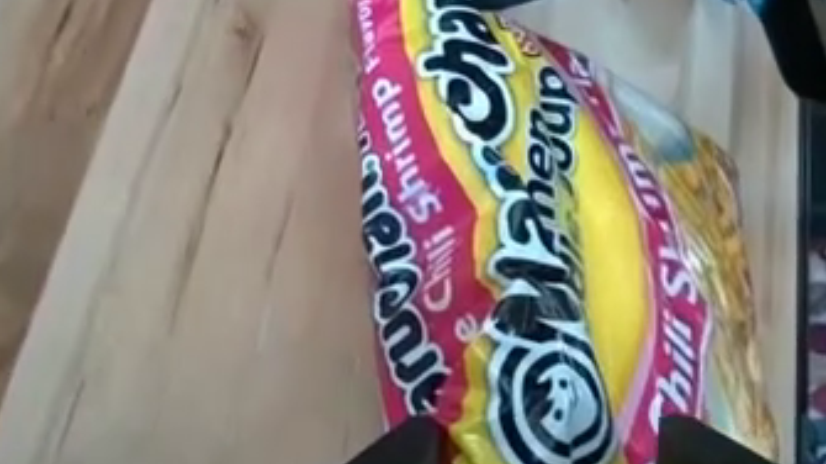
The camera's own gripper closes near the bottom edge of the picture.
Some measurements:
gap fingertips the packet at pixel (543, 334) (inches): 0.7
